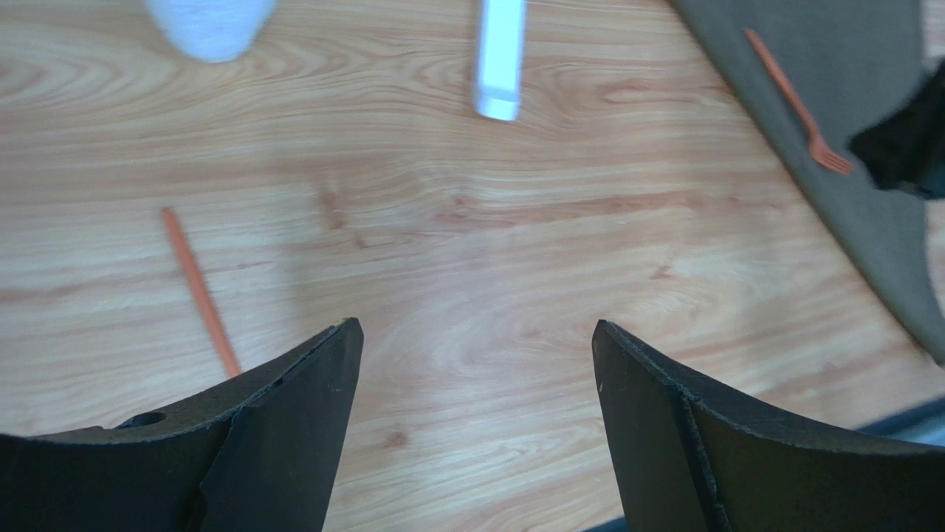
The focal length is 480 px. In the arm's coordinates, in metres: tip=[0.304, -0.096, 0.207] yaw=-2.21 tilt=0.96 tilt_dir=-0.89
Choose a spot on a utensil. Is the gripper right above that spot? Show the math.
Utensil: pixel (201, 290)
Going straight down, the gripper lands at: (382, 306)
Error right in the image ≈ -0.112 m
Error up in the image ≈ 0.010 m
Image right, in the arm's axes = (cos(yaw), sin(yaw)) = (cos(-2.21), sin(-2.21)) = (-0.597, -0.803)
Image up, in the arm's axes = (-sin(yaw), cos(yaw)) = (0.803, -0.597)
Move = error right × image right + error up × image up = -0.112 × (-0.597, -0.803) + 0.010 × (0.803, -0.597) = (0.075, 0.084) m
New position = tip + move = (0.304, -0.096) + (0.075, 0.084) = (0.379, -0.012) m
Distance to move = √(0.075² + 0.084²) = 0.113 m
Lined up (within 0.02 m)? 0.113 ≥ 0.02, so no
